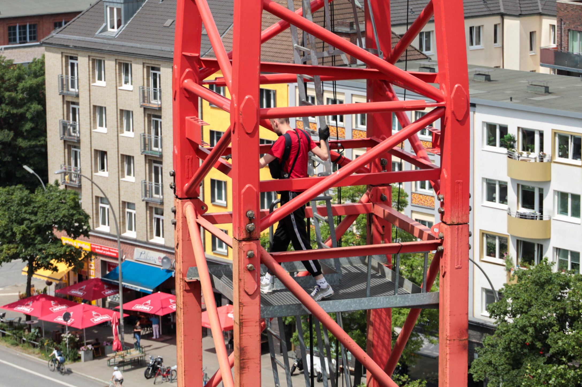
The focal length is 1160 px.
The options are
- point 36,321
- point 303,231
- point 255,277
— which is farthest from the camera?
point 36,321

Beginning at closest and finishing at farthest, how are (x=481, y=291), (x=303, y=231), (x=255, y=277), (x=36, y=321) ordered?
(x=255, y=277) < (x=303, y=231) < (x=481, y=291) < (x=36, y=321)

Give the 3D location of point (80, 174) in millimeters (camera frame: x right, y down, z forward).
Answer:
(-12203, -1109, 67135)

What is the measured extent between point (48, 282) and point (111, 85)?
14.1 metres

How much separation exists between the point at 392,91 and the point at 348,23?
4824 centimetres

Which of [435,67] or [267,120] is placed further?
[435,67]

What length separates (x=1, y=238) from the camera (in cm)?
7128

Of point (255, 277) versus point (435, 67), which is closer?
point (255, 277)

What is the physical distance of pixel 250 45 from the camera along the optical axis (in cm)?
1382

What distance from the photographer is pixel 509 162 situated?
59531 mm

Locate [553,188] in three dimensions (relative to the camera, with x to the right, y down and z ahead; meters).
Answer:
(13.21, -0.28, 58.73)

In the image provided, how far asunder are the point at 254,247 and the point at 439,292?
2.67 metres

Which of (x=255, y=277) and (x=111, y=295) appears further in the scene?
(x=111, y=295)

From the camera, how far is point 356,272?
17496 millimetres

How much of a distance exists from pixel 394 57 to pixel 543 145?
41719mm

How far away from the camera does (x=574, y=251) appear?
192ft

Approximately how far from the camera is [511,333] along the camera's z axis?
47.5 meters

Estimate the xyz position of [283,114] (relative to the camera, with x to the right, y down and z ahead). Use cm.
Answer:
(-9, -96, 1414)

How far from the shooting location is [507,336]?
4766 centimetres

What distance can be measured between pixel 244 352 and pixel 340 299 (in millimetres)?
1899

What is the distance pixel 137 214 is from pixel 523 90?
1090 inches

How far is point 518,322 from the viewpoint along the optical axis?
153ft

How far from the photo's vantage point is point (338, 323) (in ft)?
58.5
